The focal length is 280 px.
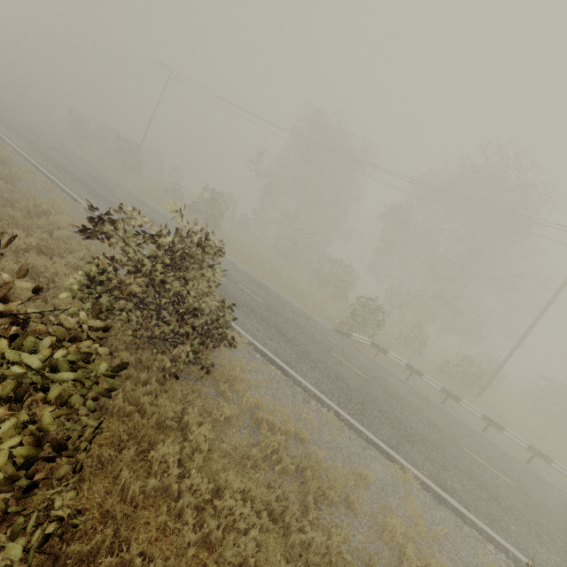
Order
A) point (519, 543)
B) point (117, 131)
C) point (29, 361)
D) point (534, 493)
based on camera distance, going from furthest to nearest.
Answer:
point (117, 131), point (534, 493), point (519, 543), point (29, 361)

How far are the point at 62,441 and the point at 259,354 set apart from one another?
7.32m

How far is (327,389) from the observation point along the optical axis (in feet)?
31.5

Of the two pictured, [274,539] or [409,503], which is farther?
[409,503]

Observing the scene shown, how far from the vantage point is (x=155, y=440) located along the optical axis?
4914mm

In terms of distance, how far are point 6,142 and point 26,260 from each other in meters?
16.4

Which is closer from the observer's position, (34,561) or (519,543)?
(34,561)

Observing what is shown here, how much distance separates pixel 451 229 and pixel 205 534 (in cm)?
2982

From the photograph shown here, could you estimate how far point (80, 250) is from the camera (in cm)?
974

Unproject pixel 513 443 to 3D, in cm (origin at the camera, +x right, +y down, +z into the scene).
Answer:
(1192, 829, 1470)

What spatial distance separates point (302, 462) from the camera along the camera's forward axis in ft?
20.4

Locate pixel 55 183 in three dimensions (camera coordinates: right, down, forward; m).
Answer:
(-12.35, -5.39, 15.34)

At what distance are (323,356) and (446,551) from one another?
21.5ft

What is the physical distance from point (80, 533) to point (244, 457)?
295cm

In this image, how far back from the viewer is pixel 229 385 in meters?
7.53

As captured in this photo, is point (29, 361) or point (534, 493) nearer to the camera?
point (29, 361)

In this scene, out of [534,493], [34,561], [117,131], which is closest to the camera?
[34,561]

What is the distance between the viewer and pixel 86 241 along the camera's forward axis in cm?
1042

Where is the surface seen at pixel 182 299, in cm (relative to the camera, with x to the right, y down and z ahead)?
(-235, 36, 657)

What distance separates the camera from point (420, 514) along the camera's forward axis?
22.3ft

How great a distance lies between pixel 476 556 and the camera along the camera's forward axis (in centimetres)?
646

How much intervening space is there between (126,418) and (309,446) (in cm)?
424
